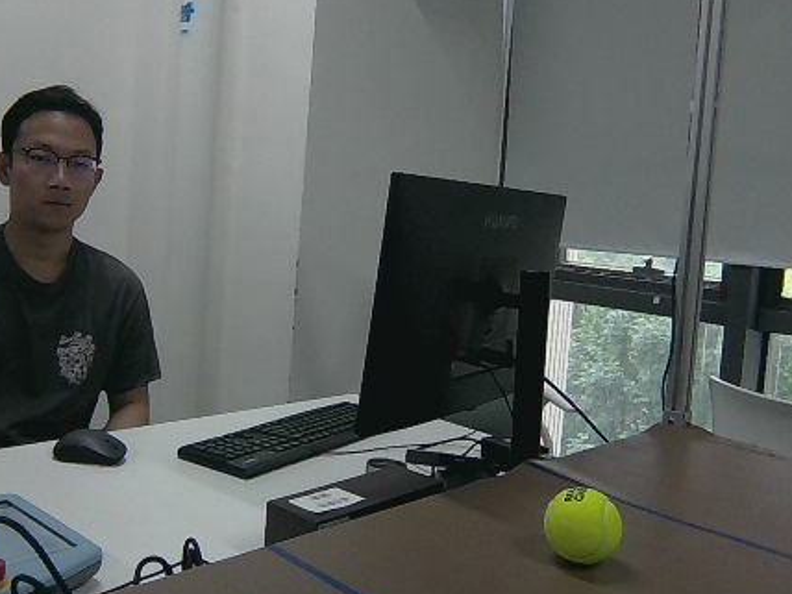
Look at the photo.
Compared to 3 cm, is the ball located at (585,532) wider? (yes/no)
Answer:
yes
